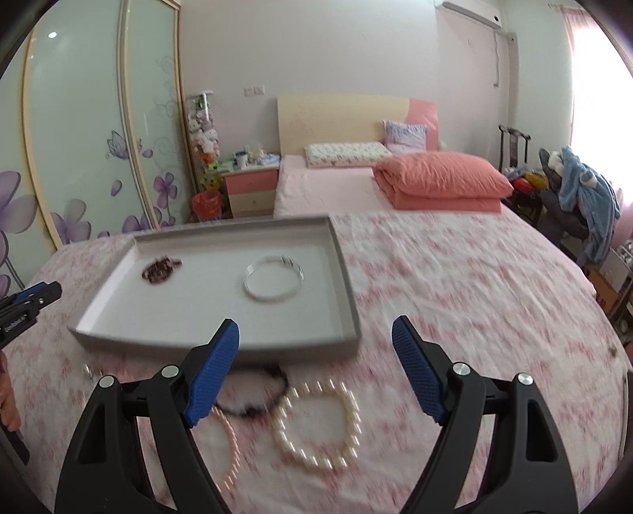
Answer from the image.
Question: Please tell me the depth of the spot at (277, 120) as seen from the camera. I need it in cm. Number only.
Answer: 186.2

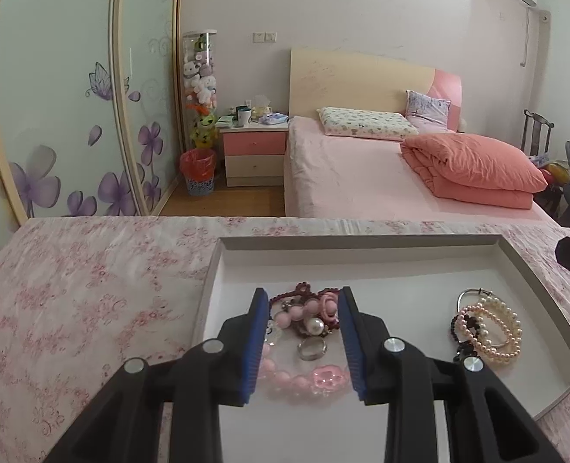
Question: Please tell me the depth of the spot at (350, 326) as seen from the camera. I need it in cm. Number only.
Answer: 9.1

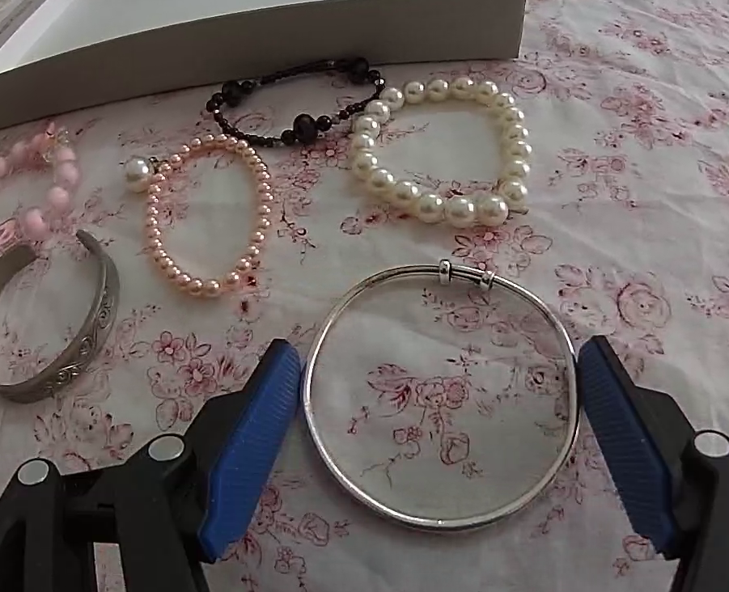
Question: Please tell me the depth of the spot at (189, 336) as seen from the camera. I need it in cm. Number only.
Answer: 14.0

